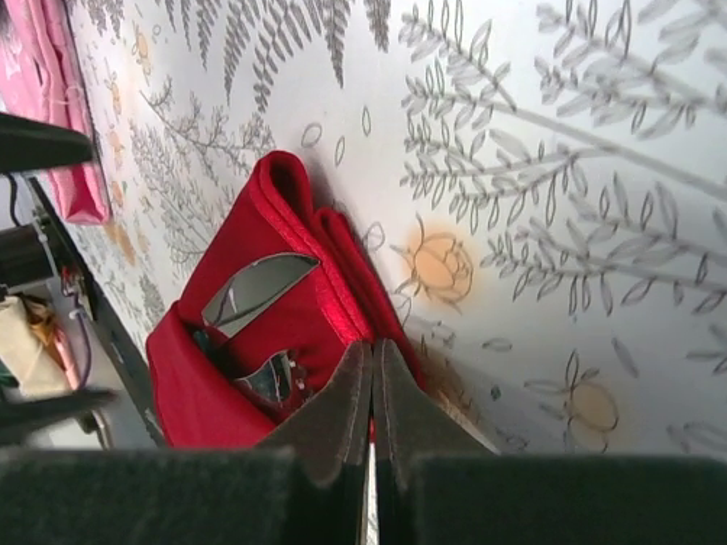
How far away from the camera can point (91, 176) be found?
14.40 inches

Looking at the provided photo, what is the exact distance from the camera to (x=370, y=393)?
10.6 cm

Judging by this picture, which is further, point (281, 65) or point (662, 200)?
point (281, 65)

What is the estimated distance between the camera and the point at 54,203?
0.603m

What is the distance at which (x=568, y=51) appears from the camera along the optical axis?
0.296 feet

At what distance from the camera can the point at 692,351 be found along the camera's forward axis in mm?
88

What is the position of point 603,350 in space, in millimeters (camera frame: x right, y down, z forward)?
(44, 14, 102)

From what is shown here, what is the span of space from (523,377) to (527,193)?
4.1 centimetres

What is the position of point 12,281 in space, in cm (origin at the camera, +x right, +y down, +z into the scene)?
(-36.4, 1.0, 59.6)

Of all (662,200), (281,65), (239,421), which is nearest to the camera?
(662,200)

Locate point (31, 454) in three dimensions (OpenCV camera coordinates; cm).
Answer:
(-2.0, 1.1, 3.5)

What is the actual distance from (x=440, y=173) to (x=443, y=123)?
11 mm

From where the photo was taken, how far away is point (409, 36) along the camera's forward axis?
11.7 cm

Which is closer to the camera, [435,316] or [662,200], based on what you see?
[662,200]

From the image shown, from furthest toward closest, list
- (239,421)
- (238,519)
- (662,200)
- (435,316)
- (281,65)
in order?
(239,421) > (281,65) > (435,316) > (662,200) > (238,519)

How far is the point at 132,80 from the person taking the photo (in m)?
0.265

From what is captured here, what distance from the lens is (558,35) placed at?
9.1 centimetres

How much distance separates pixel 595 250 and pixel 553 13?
0.039 metres

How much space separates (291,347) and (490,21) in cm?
11.5

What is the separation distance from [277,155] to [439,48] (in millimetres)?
59

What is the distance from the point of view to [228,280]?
201 mm

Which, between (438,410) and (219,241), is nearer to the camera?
(438,410)

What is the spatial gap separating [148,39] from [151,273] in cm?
15.3
